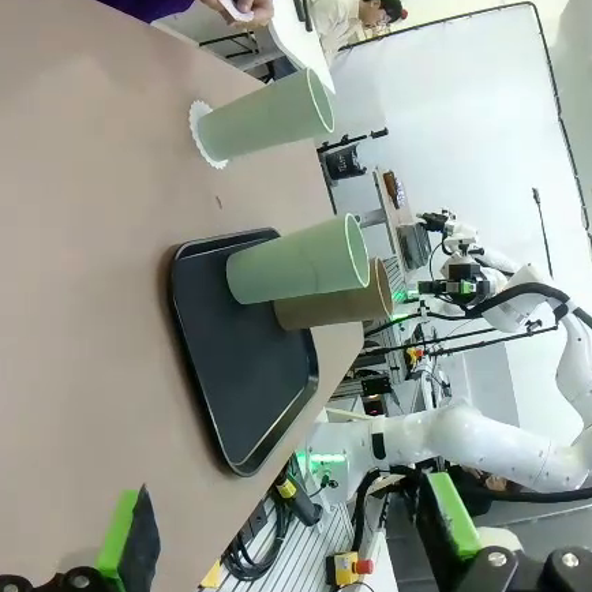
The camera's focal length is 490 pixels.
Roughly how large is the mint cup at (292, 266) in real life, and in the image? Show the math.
Physical size ≈ 17.4 cm
Opposite edges: (227, 283), (366, 248)
Apparent size = √((366 - 227)² + (283 - 248)²) = 143 px
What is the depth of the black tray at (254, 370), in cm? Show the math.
Physical size ≈ 26.3 cm
Opposite edges: (212, 239), (278, 441)
Apparent size = √((278 - 212)² + (441 - 239)²) = 213 px
Distance from the camera = focal length · physical size / apparent size = 490 · 26.3 / 213 = 60.5 cm
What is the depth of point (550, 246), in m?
3.255
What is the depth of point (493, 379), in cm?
251.9
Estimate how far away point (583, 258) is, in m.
3.241
